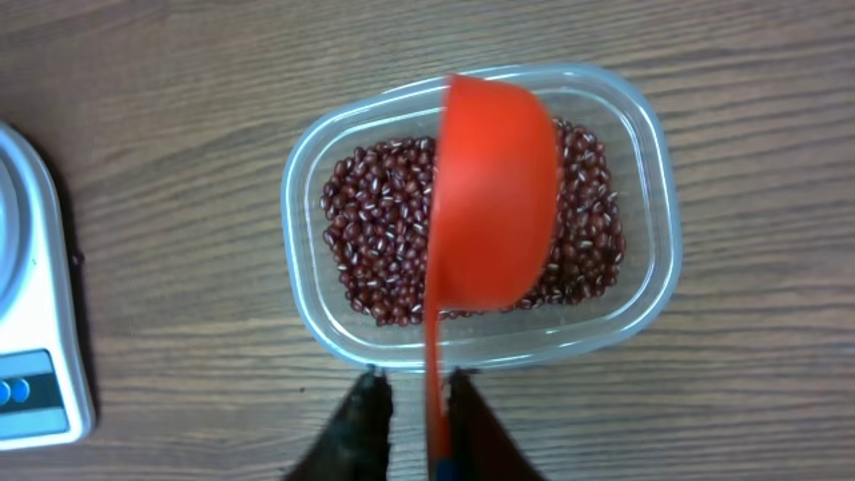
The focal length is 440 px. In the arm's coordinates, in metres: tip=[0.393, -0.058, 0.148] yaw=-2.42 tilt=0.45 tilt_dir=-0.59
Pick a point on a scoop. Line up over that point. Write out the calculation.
Scoop: at (494, 182)
Spot straight below the gripper: (455, 309)
Error right in the image ≈ 0.015 m
Error up in the image ≈ 0.048 m
Image right, in the arm's axes = (cos(yaw), sin(yaw)) = (cos(-2.42), sin(-2.42)) = (-0.751, -0.661)
Image up, in the arm's axes = (-sin(yaw), cos(yaw)) = (0.661, -0.751)
Move = error right × image right + error up × image up = 0.015 × (-0.751, -0.661) + 0.048 × (0.661, -0.751) = (0.020, -0.046) m
Target = tip + move = (0.393, -0.058) + (0.020, -0.046) = (0.413, -0.104) m
Length of the move = √(0.020² + (-0.046)²) = 0.050 m
Lined up to begin with (within 0.02 m)? 0.050 ≥ 0.02, so no
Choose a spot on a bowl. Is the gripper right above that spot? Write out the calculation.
Bowl: at (521, 338)
Spot straight below the gripper: (455, 309)
Error right in the image ≈ 0.029 m
Error up in the image ≈ -0.005 m
Image right, in the arm's axes = (cos(yaw), sin(yaw)) = (cos(-2.42), sin(-2.42)) = (-0.751, -0.661)
Image up, in the arm's axes = (-sin(yaw), cos(yaw)) = (0.661, -0.751)
Move = error right × image right + error up × image up = 0.029 × (-0.751, -0.661) + (-0.005) × (0.661, -0.751) = (-0.025, -0.015) m
Target = tip + move = (0.393, -0.058) + (-0.025, -0.015) = (0.368, -0.073) m
Length of the move = √((-0.025)² + (-0.015)²) = 0.029 m
Lined up (within 0.02 m)? 0.029 ≥ 0.02, so no
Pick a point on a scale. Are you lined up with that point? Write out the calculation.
Scale: at (46, 401)
Spot straight below the gripper: (455, 309)
Error right in the image ≈ -0.254 m
Error up in the image ≈ -0.067 m
Image right, in the arm's axes = (cos(yaw), sin(yaw)) = (cos(-2.42), sin(-2.42)) = (-0.751, -0.661)
Image up, in the arm's axes = (-sin(yaw), cos(yaw)) = (0.661, -0.751)
Move = error right × image right + error up × image up = -0.254 × (-0.751, -0.661) + (-0.067) × (0.661, -0.751) = (0.146, 0.218) m
Target = tip + move = (0.393, -0.058) + (0.146, 0.218) = (0.539, 0.160) m
Length of the move = √(0.146² + 0.218²) = 0.262 m
Lined up (within 0.02 m)? 0.262 ≥ 0.02, so no
